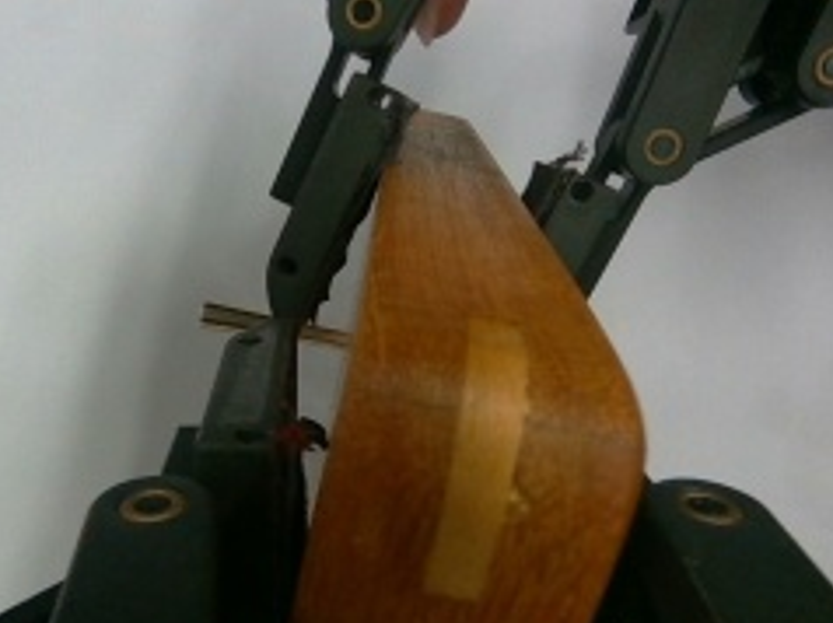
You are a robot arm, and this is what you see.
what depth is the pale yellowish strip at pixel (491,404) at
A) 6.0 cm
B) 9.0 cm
A)
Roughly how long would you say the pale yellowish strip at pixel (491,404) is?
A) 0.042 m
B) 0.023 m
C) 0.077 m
B)
